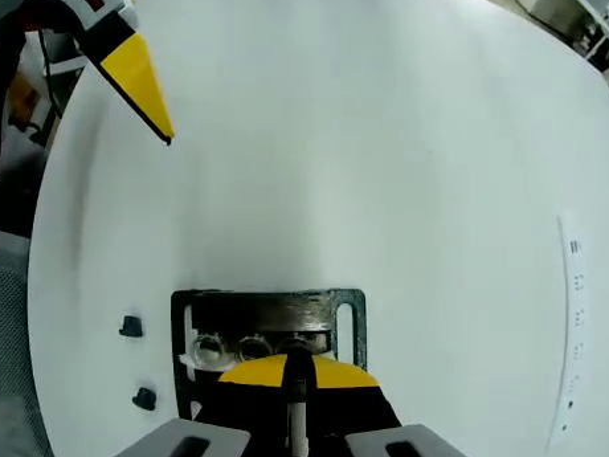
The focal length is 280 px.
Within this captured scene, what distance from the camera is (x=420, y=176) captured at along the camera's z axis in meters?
0.222

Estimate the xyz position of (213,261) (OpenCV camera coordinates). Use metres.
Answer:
(-0.066, 0.025, 0.197)

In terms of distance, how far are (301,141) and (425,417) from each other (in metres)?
0.255

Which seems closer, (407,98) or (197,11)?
(407,98)

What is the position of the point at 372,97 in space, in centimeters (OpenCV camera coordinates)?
(6.5, -12.3, 23.8)

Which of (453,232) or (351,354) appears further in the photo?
(453,232)

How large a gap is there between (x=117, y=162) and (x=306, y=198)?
0.578 feet

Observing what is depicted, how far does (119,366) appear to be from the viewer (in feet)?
0.563

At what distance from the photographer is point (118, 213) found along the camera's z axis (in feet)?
0.654

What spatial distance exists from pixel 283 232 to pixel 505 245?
20.4 cm

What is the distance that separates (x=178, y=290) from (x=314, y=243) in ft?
0.349

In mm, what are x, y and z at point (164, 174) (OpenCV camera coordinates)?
(-116, -45, 209)

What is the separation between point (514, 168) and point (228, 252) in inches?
11.58

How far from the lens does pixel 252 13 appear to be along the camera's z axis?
0.261 m

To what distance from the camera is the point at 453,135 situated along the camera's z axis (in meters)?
0.235

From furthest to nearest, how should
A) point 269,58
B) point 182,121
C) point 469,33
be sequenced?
point 469,33
point 269,58
point 182,121

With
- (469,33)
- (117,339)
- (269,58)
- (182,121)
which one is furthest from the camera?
(469,33)

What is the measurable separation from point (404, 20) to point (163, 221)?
36.9cm

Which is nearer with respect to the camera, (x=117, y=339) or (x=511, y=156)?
(x=117, y=339)

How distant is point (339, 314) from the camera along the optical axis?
192mm

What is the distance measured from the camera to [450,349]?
0.629 ft

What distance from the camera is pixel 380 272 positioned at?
20.3cm

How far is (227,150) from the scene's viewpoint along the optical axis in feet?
0.712
